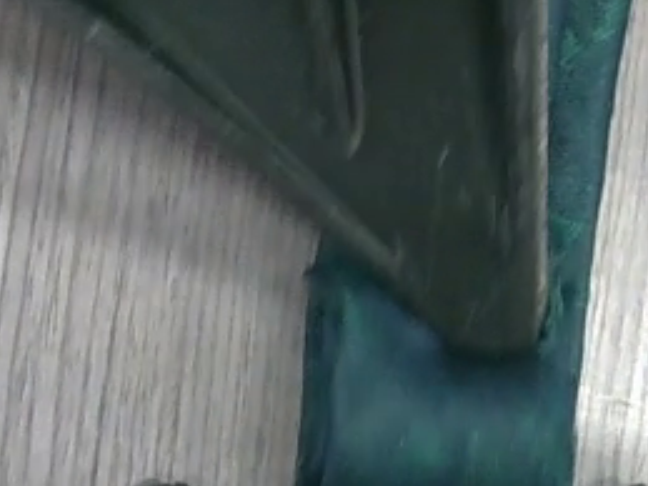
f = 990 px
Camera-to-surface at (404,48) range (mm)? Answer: 114 mm
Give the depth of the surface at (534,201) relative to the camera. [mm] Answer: 119 mm
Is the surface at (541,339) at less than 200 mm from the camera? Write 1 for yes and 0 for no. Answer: 1
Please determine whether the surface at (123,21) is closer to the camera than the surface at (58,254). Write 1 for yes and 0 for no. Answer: 1
